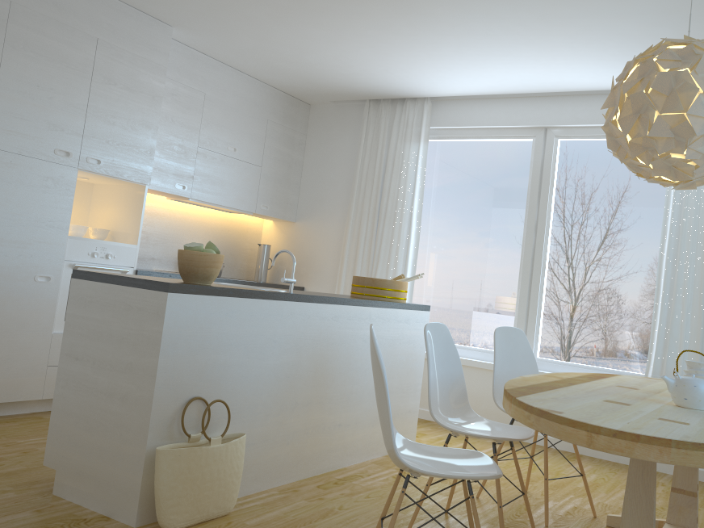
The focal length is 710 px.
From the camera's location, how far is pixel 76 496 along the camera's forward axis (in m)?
3.01

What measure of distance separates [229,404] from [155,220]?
302 centimetres

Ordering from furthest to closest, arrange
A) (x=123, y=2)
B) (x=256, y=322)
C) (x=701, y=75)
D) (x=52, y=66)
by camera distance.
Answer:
1. (x=123, y=2)
2. (x=52, y=66)
3. (x=256, y=322)
4. (x=701, y=75)

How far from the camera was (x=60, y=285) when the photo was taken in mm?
4530

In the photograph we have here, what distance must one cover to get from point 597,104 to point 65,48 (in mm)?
3800

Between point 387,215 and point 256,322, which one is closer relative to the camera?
point 256,322

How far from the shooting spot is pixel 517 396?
94.7 inches

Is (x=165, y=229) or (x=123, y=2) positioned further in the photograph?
(x=165, y=229)

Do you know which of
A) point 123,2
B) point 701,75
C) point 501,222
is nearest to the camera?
point 701,75

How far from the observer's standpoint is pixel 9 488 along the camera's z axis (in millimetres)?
3097

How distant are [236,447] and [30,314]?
6.50 ft

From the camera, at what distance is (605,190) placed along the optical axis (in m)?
5.42

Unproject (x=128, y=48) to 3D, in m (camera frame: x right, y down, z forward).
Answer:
(-1.50, -1.45, 4.75)

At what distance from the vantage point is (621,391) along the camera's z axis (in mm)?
2926

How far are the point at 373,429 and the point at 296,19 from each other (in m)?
2.65

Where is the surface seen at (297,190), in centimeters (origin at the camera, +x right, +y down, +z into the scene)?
(-52, -70, 681)

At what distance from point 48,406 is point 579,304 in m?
3.80

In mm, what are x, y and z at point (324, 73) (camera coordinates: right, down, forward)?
(-228, -1553, 5767)

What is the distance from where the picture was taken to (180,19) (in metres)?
4.89

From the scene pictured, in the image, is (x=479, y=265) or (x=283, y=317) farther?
(x=479, y=265)

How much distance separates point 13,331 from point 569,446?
3866mm

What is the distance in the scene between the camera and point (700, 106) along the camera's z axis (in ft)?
8.73

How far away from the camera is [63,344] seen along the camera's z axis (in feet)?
10.3
